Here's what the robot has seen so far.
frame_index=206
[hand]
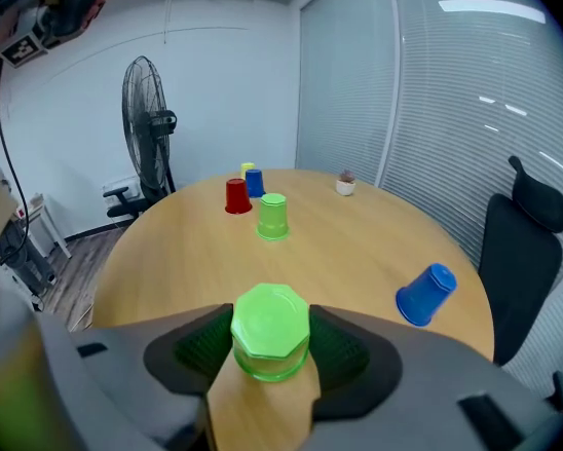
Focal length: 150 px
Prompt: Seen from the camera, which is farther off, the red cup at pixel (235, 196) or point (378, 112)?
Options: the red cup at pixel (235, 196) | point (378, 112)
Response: point (378, 112)

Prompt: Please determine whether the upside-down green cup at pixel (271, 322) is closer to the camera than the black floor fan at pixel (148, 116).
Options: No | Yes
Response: Yes

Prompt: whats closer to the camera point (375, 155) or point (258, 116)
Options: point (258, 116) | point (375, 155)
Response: point (375, 155)

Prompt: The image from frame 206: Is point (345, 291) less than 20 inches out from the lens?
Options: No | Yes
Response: Yes

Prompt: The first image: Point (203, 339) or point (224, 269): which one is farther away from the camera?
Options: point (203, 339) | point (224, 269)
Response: point (224, 269)

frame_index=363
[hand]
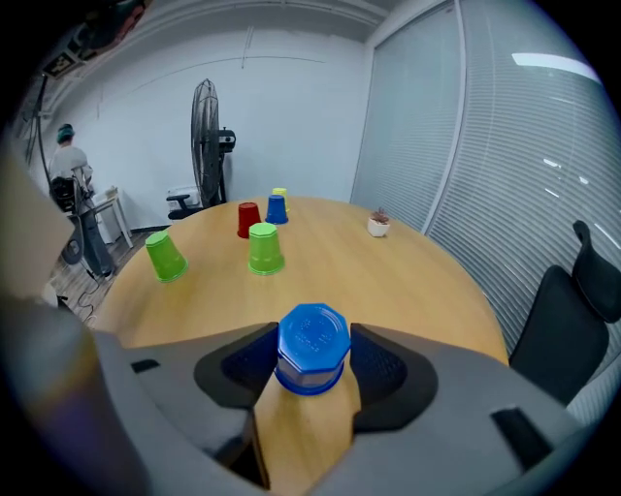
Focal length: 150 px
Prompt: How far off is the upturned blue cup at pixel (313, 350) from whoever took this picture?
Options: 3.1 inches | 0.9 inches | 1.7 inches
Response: 3.1 inches

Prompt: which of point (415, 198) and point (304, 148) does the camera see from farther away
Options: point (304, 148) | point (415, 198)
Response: point (304, 148)

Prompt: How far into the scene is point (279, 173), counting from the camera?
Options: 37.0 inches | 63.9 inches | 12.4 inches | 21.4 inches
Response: 63.9 inches

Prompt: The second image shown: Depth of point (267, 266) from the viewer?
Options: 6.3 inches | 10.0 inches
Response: 10.0 inches

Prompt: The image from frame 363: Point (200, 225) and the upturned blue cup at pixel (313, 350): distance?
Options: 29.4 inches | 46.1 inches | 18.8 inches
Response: 18.8 inches

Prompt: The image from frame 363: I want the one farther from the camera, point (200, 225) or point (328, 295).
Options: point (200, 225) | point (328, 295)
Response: point (200, 225)

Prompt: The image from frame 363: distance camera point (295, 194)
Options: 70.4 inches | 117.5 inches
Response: 70.4 inches

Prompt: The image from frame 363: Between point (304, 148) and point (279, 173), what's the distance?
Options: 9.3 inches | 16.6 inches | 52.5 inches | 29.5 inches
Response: 16.6 inches

